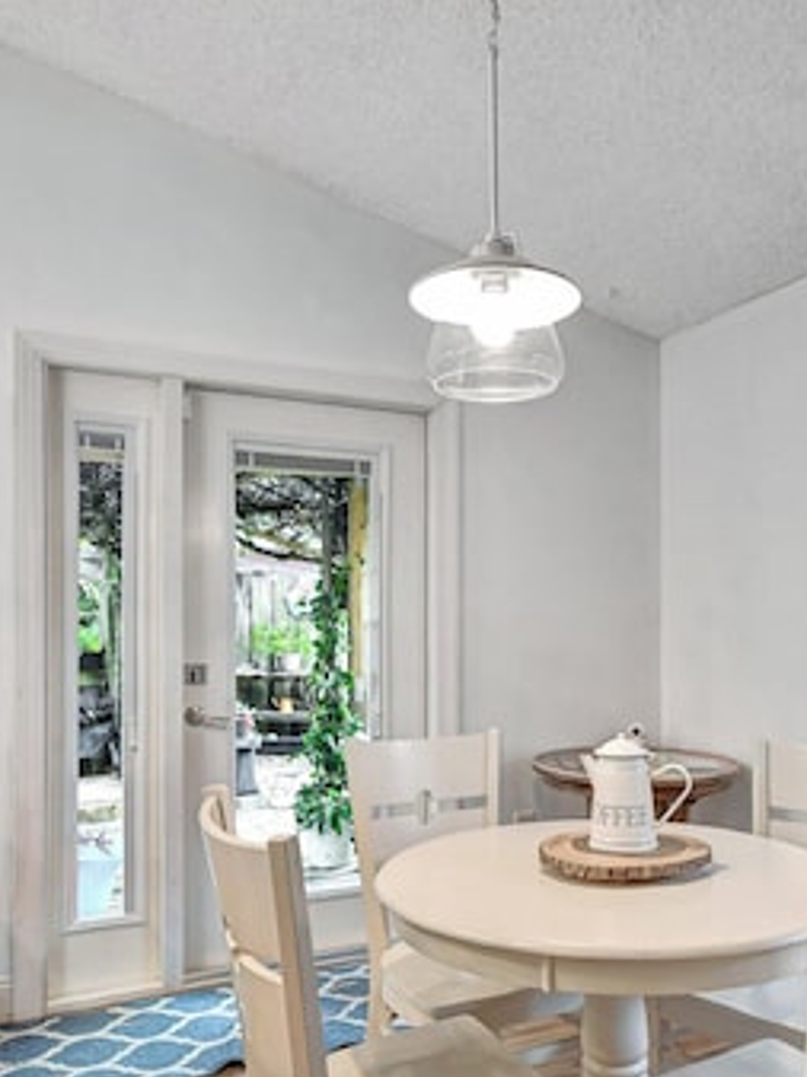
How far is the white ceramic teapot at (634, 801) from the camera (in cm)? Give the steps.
Edges: (631, 727), (631, 855)
Physical size: about 25.0 cm
Size in pixels = 855 - 727 = 128 px
Focal length: about 960 px
Depth = focal length * physical size / size in pixels = 960 * 25.0 / 128 = 187.5 cm
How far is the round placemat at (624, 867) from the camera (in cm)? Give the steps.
Edges: (539, 859), (712, 859)
Physical size: about 31.7 cm
Size in pixels = 712 - 539 = 173 px
Depth = focal length * physical size / size in pixels = 960 * 31.7 / 173 = 175.9 cm
